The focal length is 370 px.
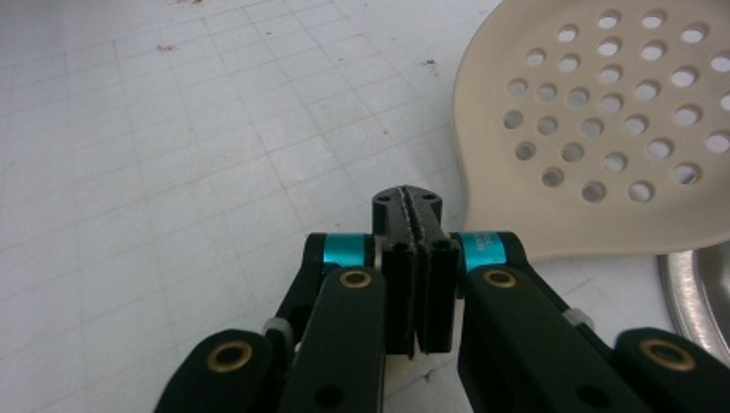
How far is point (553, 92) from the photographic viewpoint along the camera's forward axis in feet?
0.433

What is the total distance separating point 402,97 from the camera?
165mm

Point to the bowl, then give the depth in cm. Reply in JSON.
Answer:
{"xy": [603, 129], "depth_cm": 12.2}

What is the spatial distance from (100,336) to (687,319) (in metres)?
0.167

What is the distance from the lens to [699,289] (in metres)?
0.106

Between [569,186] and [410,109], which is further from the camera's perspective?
[410,109]

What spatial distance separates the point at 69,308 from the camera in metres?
0.112

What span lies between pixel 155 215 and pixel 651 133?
0.167m

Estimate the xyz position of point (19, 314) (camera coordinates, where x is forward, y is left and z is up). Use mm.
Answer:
(112, 104, -32)

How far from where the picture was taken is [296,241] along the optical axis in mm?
123

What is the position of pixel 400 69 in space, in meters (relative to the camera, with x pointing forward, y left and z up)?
(0.176, -0.017, 0.065)

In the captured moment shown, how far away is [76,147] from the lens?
0.153 m

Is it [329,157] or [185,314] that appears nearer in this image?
[185,314]

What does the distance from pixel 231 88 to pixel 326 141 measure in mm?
59

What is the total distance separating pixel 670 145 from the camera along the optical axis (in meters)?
0.115

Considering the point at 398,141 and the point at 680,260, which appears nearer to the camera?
the point at 680,260

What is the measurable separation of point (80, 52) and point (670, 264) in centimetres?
27.4

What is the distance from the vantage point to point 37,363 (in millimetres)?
104
